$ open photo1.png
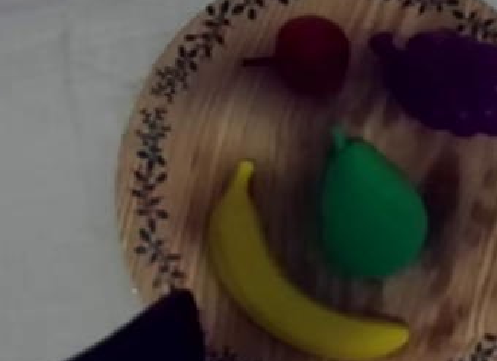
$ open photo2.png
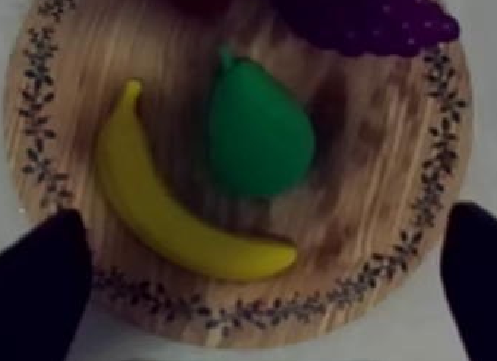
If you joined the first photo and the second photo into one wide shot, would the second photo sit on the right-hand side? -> yes
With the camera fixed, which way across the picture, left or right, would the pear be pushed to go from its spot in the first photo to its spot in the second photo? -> left
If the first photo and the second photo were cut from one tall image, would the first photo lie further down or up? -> up
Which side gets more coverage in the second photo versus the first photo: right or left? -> right
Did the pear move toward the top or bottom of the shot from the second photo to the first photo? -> bottom
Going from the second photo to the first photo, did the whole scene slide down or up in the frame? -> down
